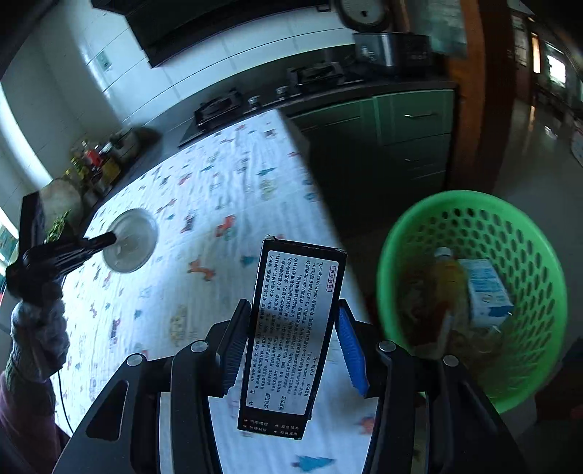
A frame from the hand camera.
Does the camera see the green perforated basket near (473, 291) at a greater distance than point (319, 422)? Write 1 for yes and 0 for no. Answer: 1
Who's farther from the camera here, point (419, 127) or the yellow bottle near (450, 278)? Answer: Point (419, 127)
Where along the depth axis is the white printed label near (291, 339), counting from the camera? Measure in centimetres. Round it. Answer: 10 centimetres
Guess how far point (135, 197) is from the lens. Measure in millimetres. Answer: 508 millimetres
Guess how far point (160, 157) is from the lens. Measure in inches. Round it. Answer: 27 inches
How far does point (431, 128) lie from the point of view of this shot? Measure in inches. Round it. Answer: 27 inches
